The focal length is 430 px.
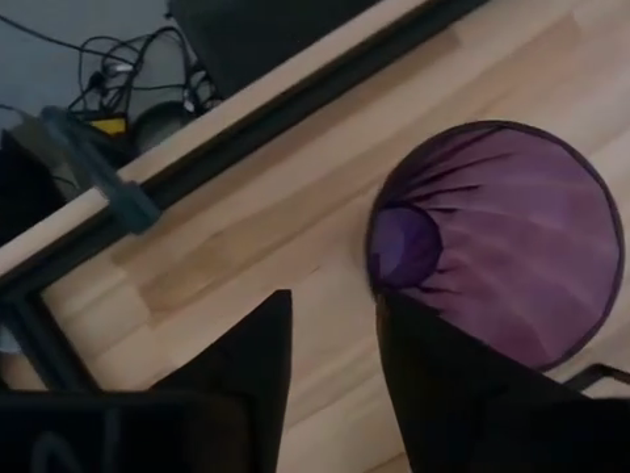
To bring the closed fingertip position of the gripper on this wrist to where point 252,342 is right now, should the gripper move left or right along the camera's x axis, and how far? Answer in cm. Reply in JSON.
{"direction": "left", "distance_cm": 1.8}

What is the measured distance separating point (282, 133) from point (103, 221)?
0.439 feet

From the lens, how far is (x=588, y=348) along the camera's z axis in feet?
0.973

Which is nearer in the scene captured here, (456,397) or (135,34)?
(456,397)

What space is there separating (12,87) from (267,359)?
1376mm

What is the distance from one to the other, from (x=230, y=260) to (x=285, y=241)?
0.040 m

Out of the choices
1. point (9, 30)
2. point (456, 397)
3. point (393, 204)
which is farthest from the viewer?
point (9, 30)

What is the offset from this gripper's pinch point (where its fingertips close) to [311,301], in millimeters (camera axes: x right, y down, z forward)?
(-9, 24, 180)

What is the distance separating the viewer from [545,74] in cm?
29.5

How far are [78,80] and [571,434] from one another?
132.7 centimetres

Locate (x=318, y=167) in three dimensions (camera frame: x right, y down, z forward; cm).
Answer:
(0.2, -4.7, 28.9)

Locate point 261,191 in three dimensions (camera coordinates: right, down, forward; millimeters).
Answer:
(-36, -31, 288)

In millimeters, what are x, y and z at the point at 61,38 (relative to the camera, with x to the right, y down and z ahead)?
(-677, -527, 1106)

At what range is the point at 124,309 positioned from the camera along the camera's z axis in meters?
0.285

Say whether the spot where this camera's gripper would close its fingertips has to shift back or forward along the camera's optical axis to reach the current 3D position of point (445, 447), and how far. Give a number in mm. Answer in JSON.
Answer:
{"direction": "back", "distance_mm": 39}

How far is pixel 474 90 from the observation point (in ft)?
0.961

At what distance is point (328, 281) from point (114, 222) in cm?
14.8

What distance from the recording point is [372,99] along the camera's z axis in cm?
29.1

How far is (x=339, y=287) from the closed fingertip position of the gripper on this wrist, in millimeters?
182

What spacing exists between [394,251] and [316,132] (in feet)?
0.314

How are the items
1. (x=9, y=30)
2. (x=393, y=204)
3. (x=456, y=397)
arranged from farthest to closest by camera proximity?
(x=9, y=30), (x=393, y=204), (x=456, y=397)

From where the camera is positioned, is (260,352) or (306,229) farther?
(306,229)

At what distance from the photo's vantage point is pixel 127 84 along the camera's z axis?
1.104 m

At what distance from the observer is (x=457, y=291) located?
274mm

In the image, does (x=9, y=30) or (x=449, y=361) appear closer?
(x=449, y=361)

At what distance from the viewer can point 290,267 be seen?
0.289 meters

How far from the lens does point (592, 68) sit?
0.296m
